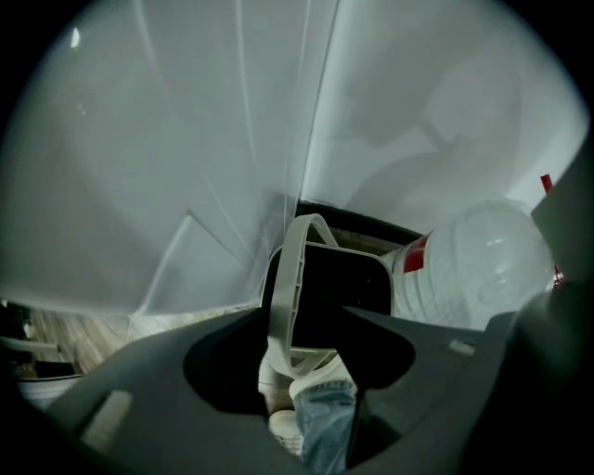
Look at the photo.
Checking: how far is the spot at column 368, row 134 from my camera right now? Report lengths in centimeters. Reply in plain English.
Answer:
From the viewpoint of this photo, the spot at column 368, row 134 is 19.6 cm away.
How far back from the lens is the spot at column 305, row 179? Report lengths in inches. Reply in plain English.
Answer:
Seen from the camera, the spot at column 305, row 179 lies at a depth of 12.6 in.
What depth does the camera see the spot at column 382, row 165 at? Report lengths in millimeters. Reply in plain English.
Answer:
Along the camera's viewing axis, the spot at column 382, row 165 is 240 mm out.
